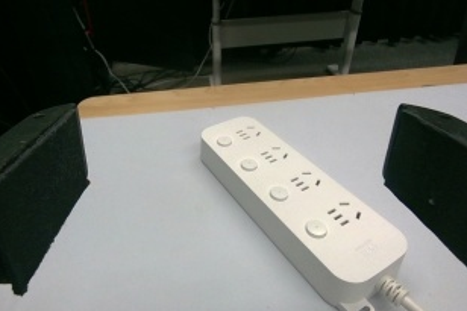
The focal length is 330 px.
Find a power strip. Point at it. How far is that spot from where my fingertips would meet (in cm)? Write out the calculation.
Where the fingertips would meet: at (240, 138), depth ≈ 11.2 cm
Power strip: at (343, 246), depth ≈ 23.0 cm
Ahead = object depth - fingertip depth = 23.0 - 11.2 = 11.8 cm
Right of the fingertips ≈ 8.3 cm
Down from the fingertips ≈ 7.8 cm
Straight-line distance = sqrt(ahead^2 + right^2 + down^2) = sqrt(11.8^2 + 8.3^2 + 7.8^2) = 16.4 cm
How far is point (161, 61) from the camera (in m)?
2.25
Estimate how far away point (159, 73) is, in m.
2.27
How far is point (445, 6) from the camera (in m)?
2.67
